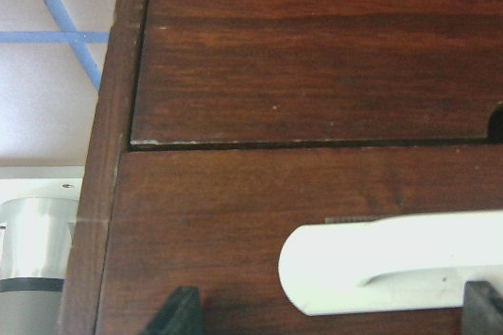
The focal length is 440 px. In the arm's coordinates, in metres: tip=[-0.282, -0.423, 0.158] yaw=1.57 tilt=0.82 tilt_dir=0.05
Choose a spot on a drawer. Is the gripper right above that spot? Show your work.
Drawer: at (287, 53)
Going straight down, the gripper lands at: (328, 282)
Offset right in the picture ≈ -0.010 m
Offset up in the picture ≈ 0.022 m
Picture right, in the arm's axes = (cos(yaw), sin(yaw)) = (cos(1.57), sin(1.57)) = (0.001, 1.000)
Picture up, in the arm's axes = (-sin(yaw), cos(yaw)) = (-1.000, 0.001)
Move = offset right * picture right + offset up * picture up = -0.010 * (0.001, 1.000) + 0.022 * (-1.000, 0.001) = (-0.022, -0.010) m
Target = tip + move = (-0.282, -0.423) + (-0.022, -0.010) = (-0.304, -0.433) m
Distance to move = sqrt((-0.022)^2 + (-0.010)^2) = 0.024 m
Lined up (within 0.02 m)? 0.024 >= 0.02, so no
